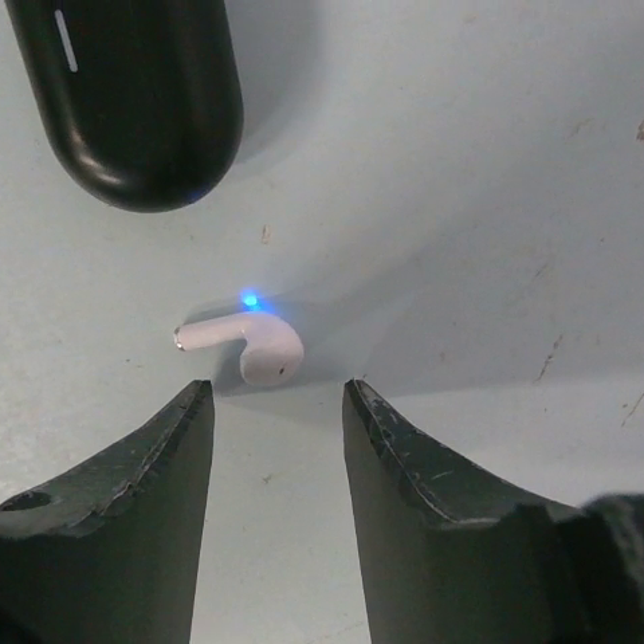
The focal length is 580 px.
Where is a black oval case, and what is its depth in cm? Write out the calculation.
Position in the image: (125, 94)
Edge pixels: (38, 106), (243, 106)
Apparent span = 243 - 38 = 205 px
Physical span ≈ 3.9 cm
Depth = focal length * physical span / apparent span = 580 * 3.9 / 205 = 11.0 cm
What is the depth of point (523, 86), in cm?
12.2
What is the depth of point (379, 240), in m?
0.136
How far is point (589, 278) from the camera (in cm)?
13.9
